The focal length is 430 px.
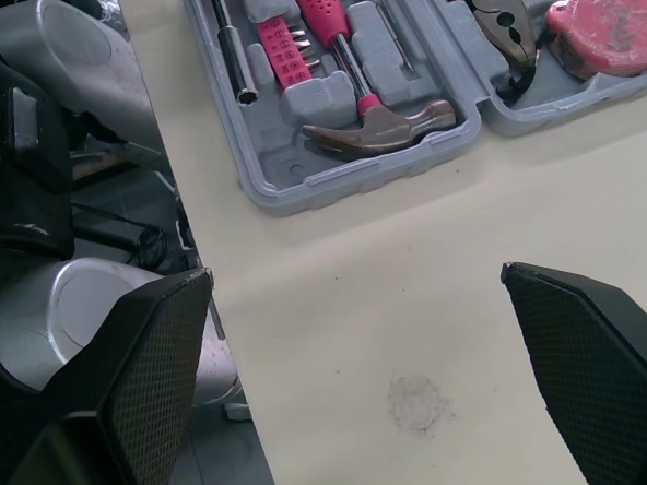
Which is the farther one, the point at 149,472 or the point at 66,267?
the point at 66,267

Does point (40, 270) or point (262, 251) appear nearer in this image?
point (262, 251)

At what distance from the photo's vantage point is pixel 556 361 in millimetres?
82

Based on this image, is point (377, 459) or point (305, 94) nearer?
point (377, 459)

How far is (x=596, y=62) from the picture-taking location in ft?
0.70

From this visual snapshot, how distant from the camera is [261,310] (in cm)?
20.0

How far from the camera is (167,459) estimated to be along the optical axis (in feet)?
0.24

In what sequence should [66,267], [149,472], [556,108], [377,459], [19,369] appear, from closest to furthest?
[149,472] → [377,459] → [556,108] → [19,369] → [66,267]

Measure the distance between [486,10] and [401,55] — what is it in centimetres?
5.4

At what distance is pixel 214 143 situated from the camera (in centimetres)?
22.9

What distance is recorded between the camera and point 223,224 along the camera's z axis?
8.39 inches

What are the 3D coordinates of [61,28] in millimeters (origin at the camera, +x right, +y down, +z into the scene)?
(-208, -170, 336)

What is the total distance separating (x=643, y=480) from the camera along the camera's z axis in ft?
0.20

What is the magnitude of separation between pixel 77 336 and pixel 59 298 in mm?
26

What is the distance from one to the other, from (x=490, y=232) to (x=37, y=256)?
0.922ft

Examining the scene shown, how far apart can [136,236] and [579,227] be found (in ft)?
2.71

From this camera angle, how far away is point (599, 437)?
7.0 cm

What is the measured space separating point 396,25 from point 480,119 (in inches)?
2.92

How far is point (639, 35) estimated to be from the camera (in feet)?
0.71

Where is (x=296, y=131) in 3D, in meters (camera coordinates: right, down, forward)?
(-0.014, -0.056, 0.220)

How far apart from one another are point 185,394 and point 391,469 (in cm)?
12.8

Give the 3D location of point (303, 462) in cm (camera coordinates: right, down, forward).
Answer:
(-0.9, 9.2, 18.0)

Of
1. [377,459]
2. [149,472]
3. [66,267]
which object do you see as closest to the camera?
[149,472]
